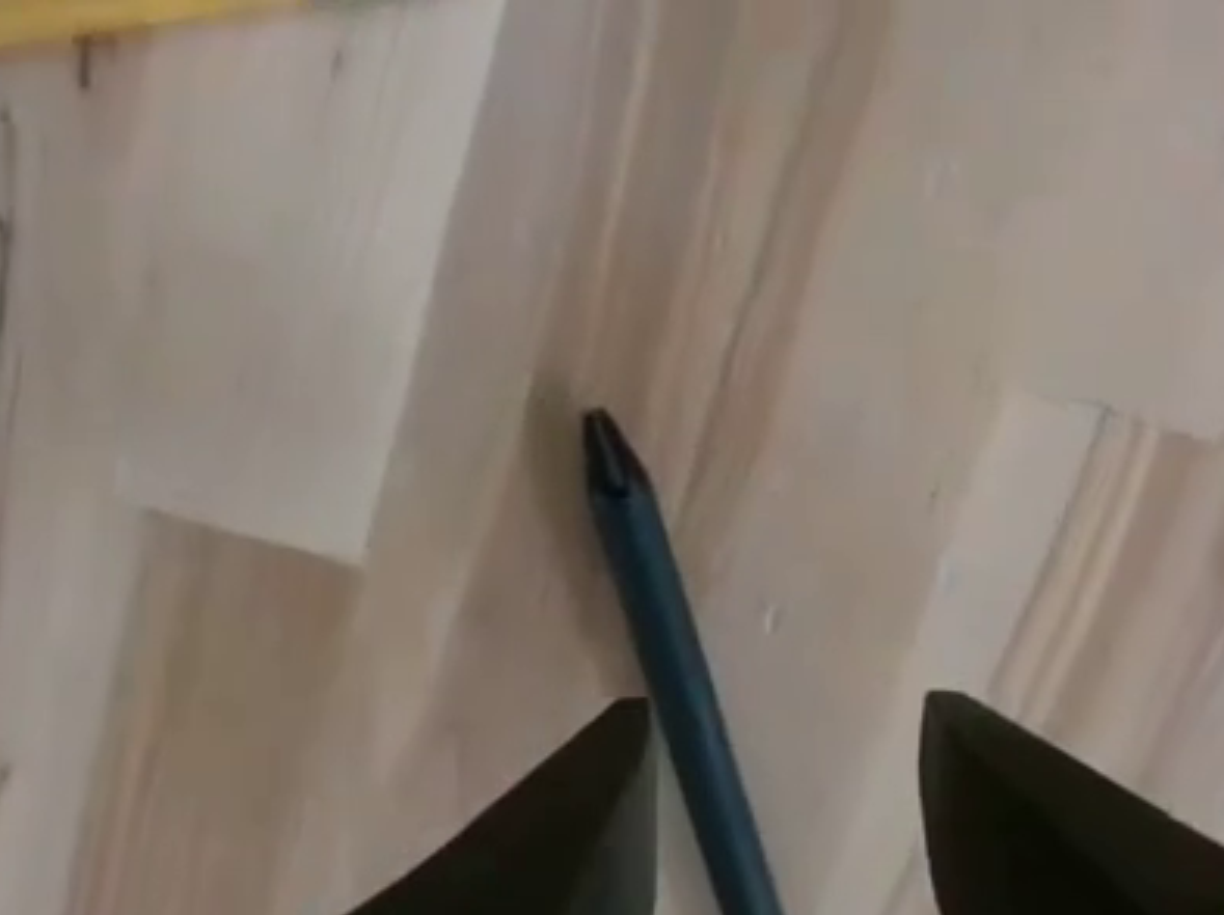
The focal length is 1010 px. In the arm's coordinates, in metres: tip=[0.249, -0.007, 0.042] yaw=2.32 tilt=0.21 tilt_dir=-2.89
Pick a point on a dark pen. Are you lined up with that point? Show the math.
Dark pen: at (686, 701)
Spot straight below the gripper: (719, 618)
Error right in the image ≈ -0.006 m
Error up in the image ≈ -0.012 m
Image right, in the arm's axes = (cos(yaw), sin(yaw)) = (cos(2.32), sin(2.32)) = (-0.681, 0.732)
Image up, in the arm's axes = (-sin(yaw), cos(yaw)) = (-0.732, -0.681)
Move = error right · image right + error up · image up = -0.006 · (-0.681, 0.732) + (-0.012) · (-0.732, -0.681) = (0.013, 0.004) m
Target = tip + move = (0.249, -0.007) + (0.013, 0.004) = (0.262, -0.003) m
Length of the move = √(0.013² + 0.004²) = 0.014 m
Lined up (within 0.02 m)? 0.014 < 0.02, so yes
